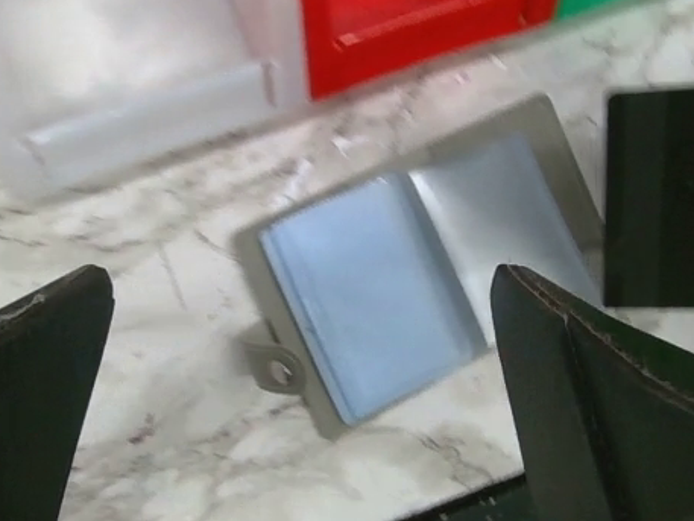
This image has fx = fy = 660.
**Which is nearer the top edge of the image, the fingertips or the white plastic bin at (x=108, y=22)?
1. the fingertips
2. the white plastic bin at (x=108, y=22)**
2

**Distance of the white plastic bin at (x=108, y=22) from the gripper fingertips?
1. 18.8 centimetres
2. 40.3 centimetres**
1

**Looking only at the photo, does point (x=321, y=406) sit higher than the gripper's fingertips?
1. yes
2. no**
2

